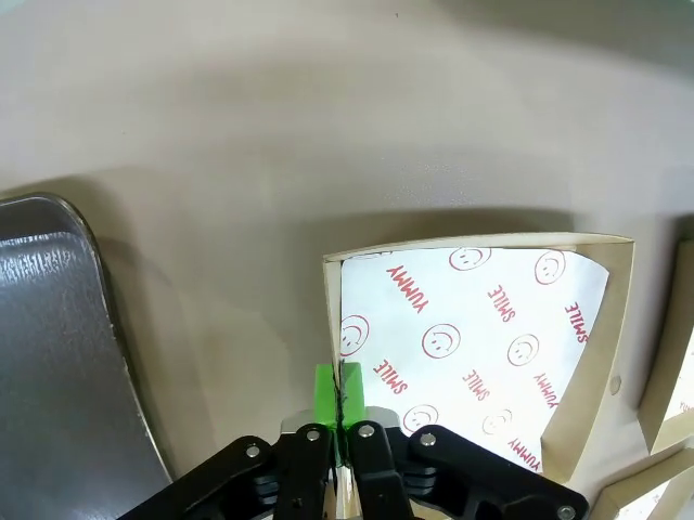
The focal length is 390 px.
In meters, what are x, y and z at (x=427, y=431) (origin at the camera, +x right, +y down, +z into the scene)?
(0.024, 0.048, 0.105)

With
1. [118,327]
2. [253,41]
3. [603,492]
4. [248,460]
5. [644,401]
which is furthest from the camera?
[603,492]

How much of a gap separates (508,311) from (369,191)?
82 mm

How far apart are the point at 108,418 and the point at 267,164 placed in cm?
15.9

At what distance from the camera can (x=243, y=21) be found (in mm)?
132

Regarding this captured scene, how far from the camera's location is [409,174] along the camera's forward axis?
15.3cm

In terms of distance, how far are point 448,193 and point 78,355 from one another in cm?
19.3

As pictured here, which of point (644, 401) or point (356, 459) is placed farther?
point (644, 401)

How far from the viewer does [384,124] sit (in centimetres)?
14.7

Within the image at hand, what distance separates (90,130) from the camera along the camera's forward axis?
0.14m

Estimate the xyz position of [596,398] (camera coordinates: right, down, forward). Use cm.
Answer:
(13.5, 7.2, 17.2)

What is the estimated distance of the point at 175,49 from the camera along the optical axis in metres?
0.13

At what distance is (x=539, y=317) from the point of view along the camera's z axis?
6.64 inches

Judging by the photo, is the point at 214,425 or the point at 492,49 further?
the point at 214,425

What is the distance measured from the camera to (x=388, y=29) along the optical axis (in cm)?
13.6

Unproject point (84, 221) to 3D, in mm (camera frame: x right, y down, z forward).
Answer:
(-103, -17, 131)

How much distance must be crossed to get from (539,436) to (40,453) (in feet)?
1.05

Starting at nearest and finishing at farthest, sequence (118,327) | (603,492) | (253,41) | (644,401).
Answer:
(253,41)
(118,327)
(644,401)
(603,492)

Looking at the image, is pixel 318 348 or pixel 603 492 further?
pixel 603 492

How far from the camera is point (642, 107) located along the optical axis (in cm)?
14.7

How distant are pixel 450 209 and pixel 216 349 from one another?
120 mm

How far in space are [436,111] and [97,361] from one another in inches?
7.67

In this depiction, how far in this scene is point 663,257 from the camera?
170 millimetres
